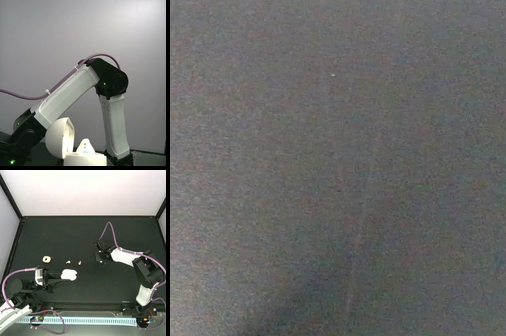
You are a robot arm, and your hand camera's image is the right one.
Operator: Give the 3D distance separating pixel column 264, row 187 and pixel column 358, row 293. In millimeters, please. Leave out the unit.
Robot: 35
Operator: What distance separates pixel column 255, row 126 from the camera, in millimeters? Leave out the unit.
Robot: 121
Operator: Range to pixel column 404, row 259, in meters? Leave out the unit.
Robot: 0.126
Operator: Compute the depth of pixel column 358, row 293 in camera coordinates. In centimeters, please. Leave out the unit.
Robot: 12.4
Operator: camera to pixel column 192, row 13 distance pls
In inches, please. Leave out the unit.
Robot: 4.7
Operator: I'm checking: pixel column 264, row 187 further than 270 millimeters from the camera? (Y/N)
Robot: N
